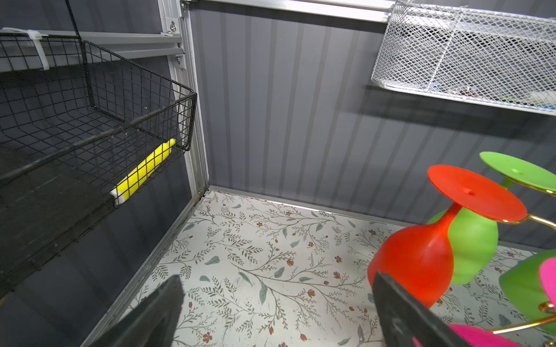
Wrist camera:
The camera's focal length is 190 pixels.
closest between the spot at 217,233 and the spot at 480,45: The spot at 480,45.
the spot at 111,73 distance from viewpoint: 311 millimeters.
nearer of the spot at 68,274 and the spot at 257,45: The spot at 68,274.
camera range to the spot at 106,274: 365 millimeters.
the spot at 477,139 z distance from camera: 460 millimeters.
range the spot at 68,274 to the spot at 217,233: 255 millimeters.
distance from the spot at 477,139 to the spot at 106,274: 838 millimeters.
